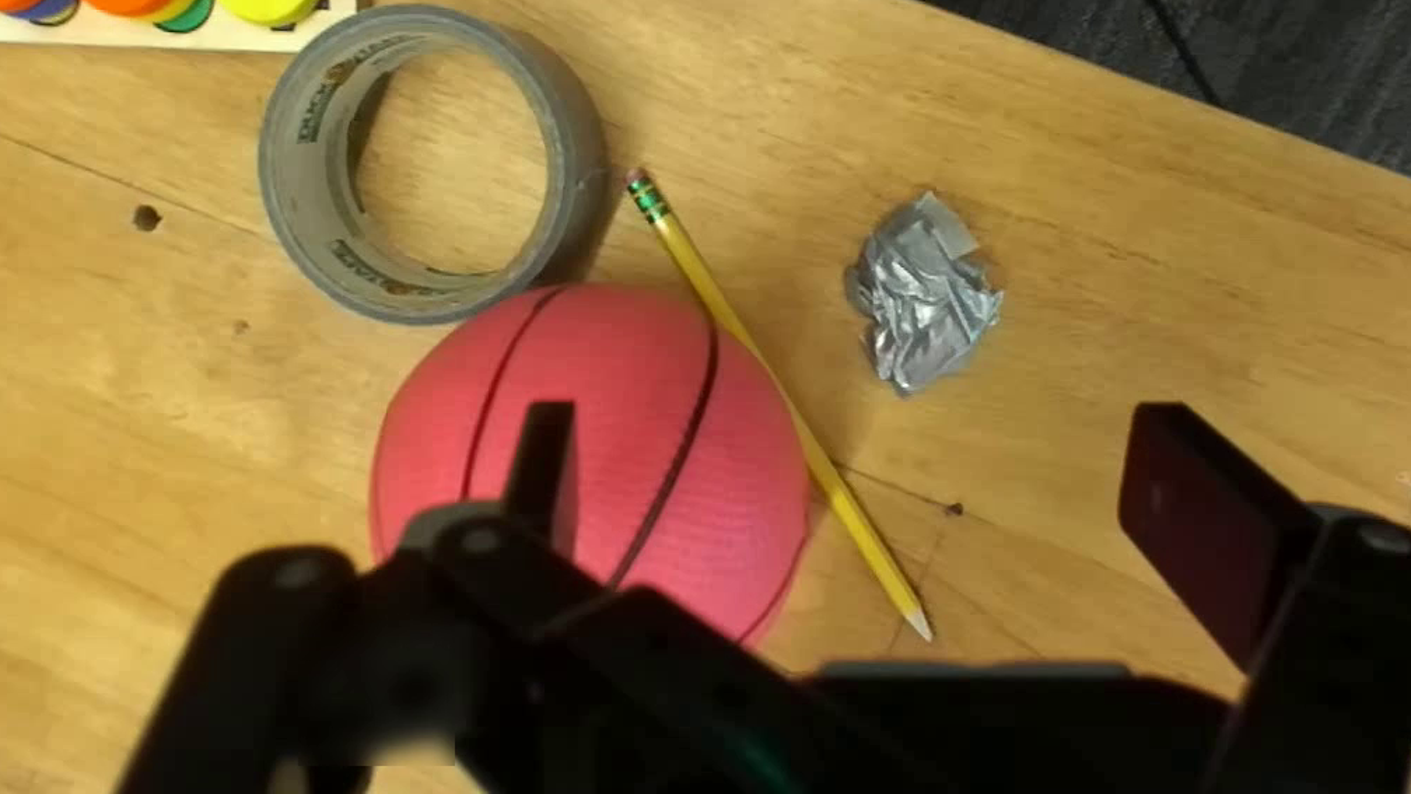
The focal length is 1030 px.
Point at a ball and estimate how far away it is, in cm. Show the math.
Pixel: (690, 469)
Edges: (395, 396), (806, 491)
Size in the image = √((806 − 395)² + (491 − 396)²) = 422 px
Actual size ≈ 10.7 cm
Distance = focal length × actual size ÷ size in the image = 1030 × 10.7 ÷ 422 = 26.1 cm
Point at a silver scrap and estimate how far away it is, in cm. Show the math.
Pixel: (920, 291)
Edges: (880, 224), (960, 369)
Size in the image = √((960 − 880)² + (369 − 224)²) = 166 px
Actual size ≈ 5.0 cm
Distance = focal length × actual size ÷ size in the image = 1030 × 5.0 ÷ 166 = 31.0 cm
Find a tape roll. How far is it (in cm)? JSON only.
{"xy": [392, 287], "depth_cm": 30.9}
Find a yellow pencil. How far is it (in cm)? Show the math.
Pixel: (640, 186)
Edges: (632, 172), (930, 638)
Size in the image = √((930 − 632)² + (638 − 172)²) = 553 px
Actual size ≈ 18.1 cm
Distance = focal length × actual size ÷ size in the image = 1030 × 18.1 ÷ 553 = 33.7 cm
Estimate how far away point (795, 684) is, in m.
0.09
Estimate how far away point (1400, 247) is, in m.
0.30
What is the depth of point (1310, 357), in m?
0.31
